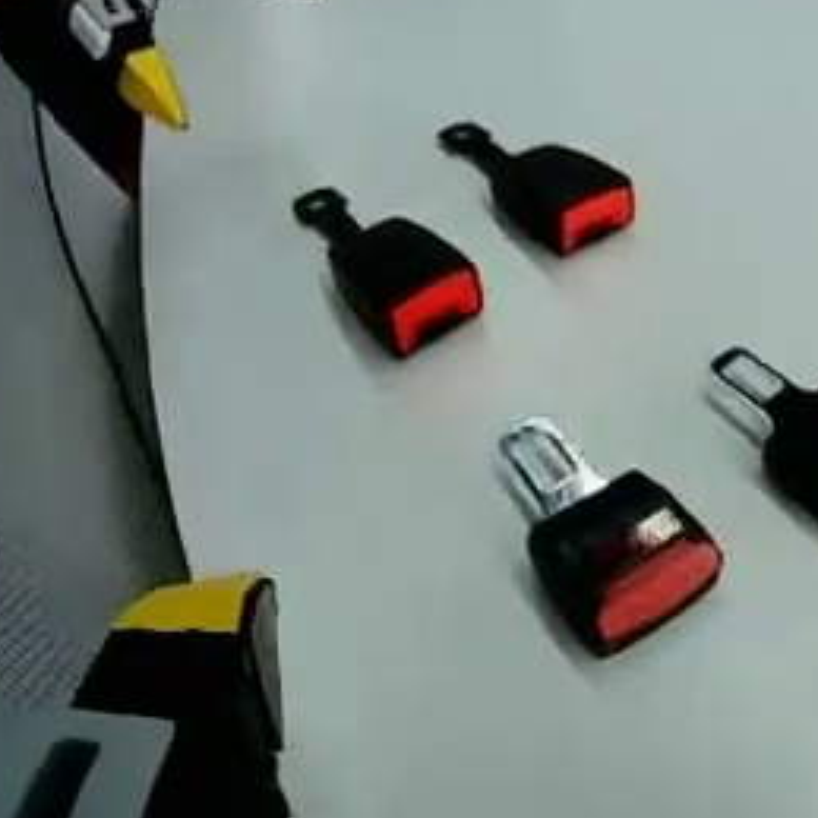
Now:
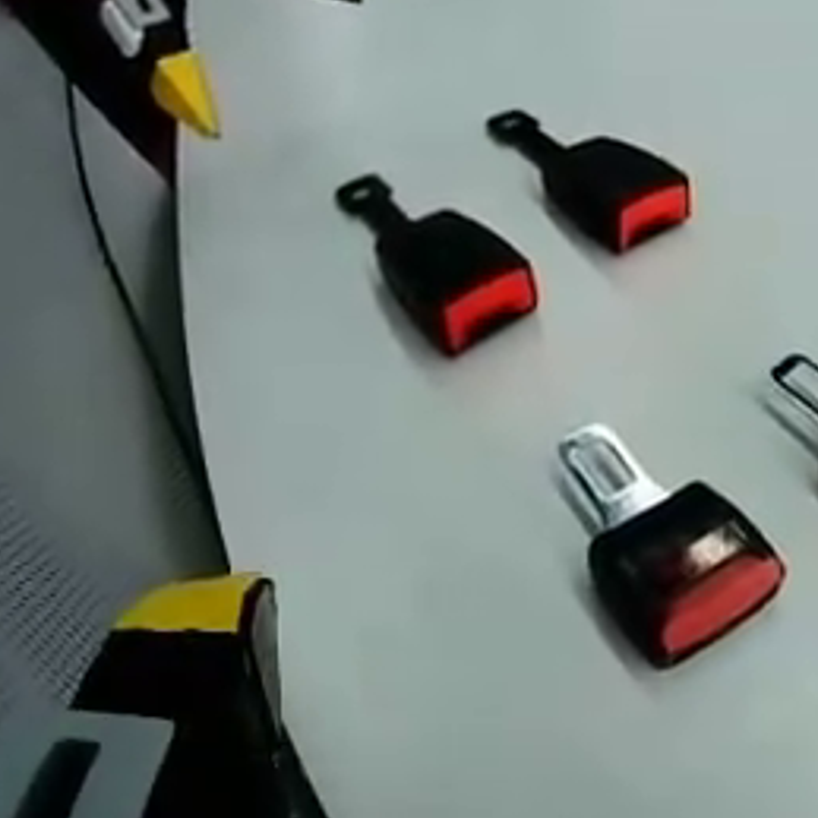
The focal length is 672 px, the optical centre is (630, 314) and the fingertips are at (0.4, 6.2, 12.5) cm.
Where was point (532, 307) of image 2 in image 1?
[478, 309]
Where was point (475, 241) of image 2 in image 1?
[423, 247]
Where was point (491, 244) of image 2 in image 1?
[438, 249]
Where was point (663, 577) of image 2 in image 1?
[602, 564]
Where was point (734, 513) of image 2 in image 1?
[670, 500]
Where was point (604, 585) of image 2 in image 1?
[545, 575]
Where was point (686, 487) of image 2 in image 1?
[623, 476]
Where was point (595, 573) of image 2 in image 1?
[536, 562]
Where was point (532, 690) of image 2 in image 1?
[475, 680]
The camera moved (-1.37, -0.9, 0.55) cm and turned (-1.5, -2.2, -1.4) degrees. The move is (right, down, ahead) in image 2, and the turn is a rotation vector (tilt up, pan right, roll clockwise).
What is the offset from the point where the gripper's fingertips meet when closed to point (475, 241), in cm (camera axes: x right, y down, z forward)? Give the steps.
Match in image 1: (423, 247)
Lens distortion: too large to triangulate
Depth: about 30.0 cm
Right of the camera: about -7.1 cm
Down from the camera: about -3.3 cm
Offset = (right, down, depth) - fingertips = (-7.1, -3.3, 30.0) - (0.4, 6.2, 12.5) = (-7.5, -9.5, 17.5) cm
Between the fingers? no
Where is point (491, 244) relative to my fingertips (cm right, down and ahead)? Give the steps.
Match in image 1: (438, 249)
Lens distortion: too large to triangulate
Depth: about 29.9 cm
Right of the camera = (x - centre x) * depth / focal length = (491 - 630) * 29.9 / 672 = -6.2 cm
Down from the camera = (y - centre y) * depth / focal length = (244 - 314) * 29.9 / 672 = -3.1 cm
Offset = (right, down, depth) - fingertips = (-6.2, -3.1, 29.9) - (0.4, 6.2, 12.5) = (-6.6, -9.3, 17.4) cm
Between the fingers? no
